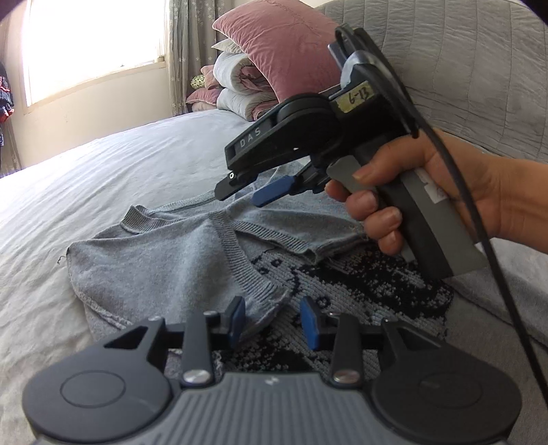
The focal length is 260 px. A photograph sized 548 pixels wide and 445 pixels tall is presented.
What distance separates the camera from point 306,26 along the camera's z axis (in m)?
0.625

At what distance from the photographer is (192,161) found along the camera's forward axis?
0.482 meters

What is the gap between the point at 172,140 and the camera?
68.6cm

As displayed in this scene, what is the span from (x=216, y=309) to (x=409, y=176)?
156 millimetres

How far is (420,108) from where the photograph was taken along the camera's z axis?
28.41 inches

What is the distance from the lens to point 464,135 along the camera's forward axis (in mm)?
604

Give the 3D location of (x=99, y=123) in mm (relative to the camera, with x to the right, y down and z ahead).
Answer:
(-1497, -1028, 1681)

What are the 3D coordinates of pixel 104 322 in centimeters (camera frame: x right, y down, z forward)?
(-11.7, 5.7, 14.5)

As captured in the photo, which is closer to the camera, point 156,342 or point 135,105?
point 156,342

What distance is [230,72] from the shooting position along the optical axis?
0.788 meters

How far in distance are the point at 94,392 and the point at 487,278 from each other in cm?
26.9

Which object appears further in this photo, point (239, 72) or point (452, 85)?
point (239, 72)

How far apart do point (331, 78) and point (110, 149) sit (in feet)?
2.548

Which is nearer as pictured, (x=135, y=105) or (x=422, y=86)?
(x=422, y=86)

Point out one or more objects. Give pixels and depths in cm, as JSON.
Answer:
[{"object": "bed", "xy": [102, 178], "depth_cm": 46.0}]

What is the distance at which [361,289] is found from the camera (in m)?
0.181

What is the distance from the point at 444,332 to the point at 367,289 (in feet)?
0.226

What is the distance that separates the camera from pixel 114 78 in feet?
5.171
